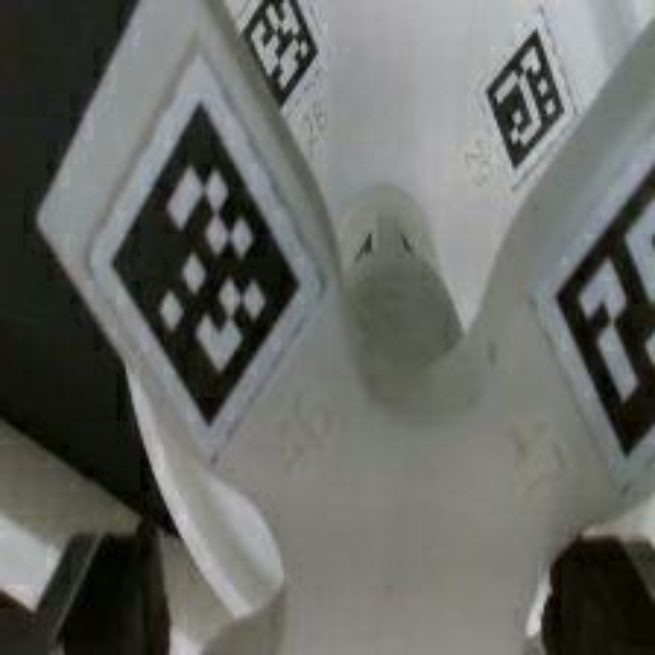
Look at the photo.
Input: Judging by depth only, is pixel (451, 247) nearer to the viewer than pixel (615, 387)?
Output: No
Input: Pixel (597, 521) — depth in inches? Number only.
Output: 3.0
Input: Is pixel (288, 62) nearer the camera than pixel (410, 519) is?
Output: No
Input: What's the depth to pixel (133, 290) in inches? Number only.
Output: 2.8
Input: Estimate the camera's range to pixel (106, 127). Give it in inches. Number only.
Output: 2.6
Input: How far do you reckon pixel (451, 247) is from pixel (133, 290) in inches? Number only.
Output: 5.2
